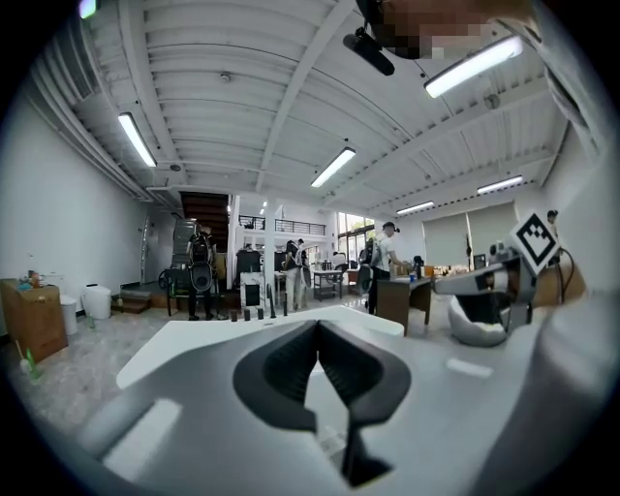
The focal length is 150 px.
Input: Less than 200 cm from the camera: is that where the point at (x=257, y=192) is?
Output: no
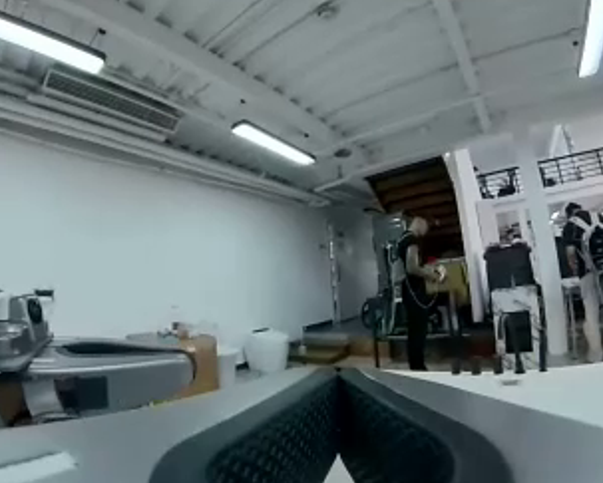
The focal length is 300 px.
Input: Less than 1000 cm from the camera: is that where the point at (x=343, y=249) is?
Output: yes
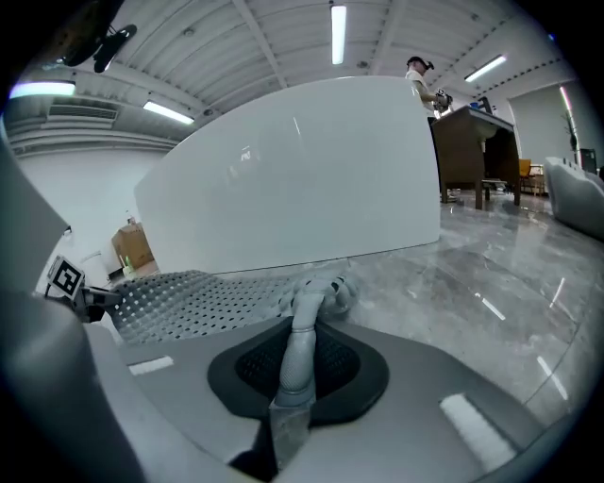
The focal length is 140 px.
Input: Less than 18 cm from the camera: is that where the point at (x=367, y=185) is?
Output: no
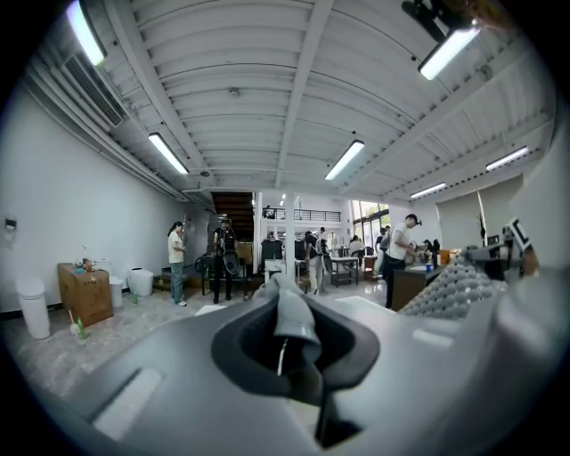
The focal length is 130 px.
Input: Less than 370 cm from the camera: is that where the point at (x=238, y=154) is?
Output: yes
